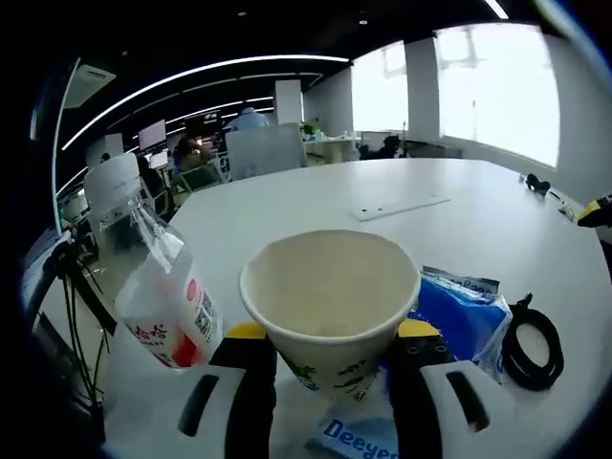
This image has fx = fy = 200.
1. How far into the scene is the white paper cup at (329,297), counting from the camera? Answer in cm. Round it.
11
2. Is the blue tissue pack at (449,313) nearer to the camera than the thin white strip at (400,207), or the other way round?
blue tissue pack
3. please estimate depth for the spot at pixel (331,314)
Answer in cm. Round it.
12
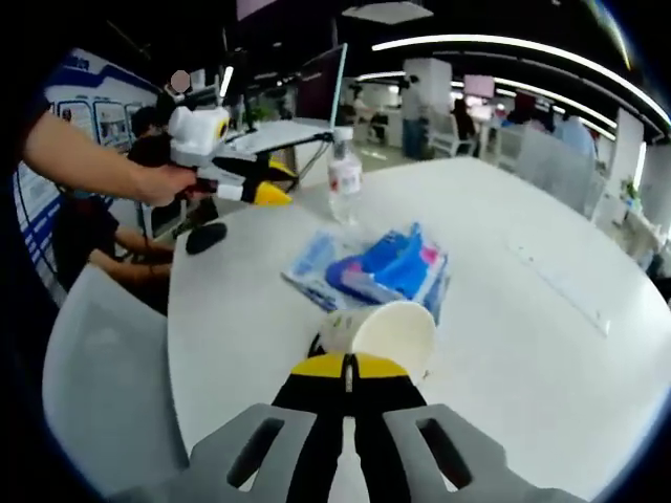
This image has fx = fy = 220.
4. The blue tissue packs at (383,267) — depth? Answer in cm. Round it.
25
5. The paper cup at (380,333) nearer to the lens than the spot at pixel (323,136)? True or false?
True
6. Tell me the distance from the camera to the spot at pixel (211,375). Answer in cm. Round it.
19
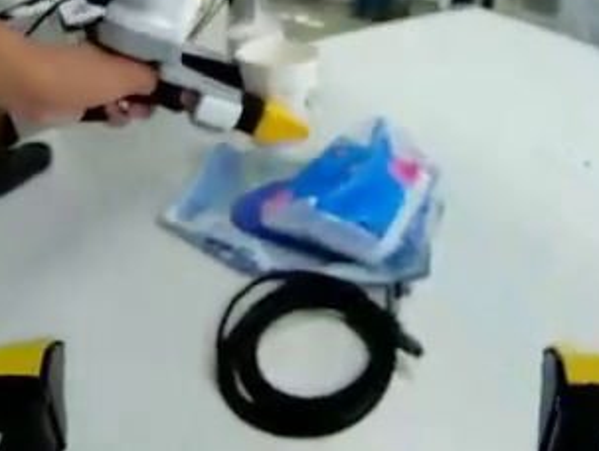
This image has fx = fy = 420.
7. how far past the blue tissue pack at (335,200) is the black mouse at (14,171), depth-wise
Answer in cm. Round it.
10
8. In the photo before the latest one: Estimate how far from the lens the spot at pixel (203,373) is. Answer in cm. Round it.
20
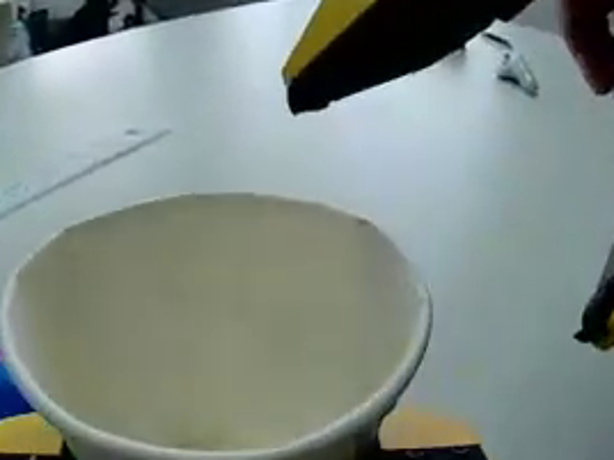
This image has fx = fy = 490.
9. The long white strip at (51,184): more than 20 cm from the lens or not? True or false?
True
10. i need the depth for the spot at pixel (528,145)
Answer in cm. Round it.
58
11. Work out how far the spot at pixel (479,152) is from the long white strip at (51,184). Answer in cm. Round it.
48
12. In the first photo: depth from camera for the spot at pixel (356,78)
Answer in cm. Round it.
344
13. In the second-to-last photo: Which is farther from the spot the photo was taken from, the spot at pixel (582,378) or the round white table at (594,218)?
round white table at (594,218)
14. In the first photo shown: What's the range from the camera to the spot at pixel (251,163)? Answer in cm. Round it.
100
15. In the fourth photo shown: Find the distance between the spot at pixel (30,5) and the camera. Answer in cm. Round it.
232
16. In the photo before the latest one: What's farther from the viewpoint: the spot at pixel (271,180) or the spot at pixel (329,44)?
spot at pixel (329,44)
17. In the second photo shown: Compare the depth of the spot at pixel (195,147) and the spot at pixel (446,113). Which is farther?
spot at pixel (446,113)
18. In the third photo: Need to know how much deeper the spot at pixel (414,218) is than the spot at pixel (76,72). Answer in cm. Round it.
6
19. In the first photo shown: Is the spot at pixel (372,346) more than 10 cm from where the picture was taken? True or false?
False
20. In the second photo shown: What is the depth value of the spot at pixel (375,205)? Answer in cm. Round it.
47
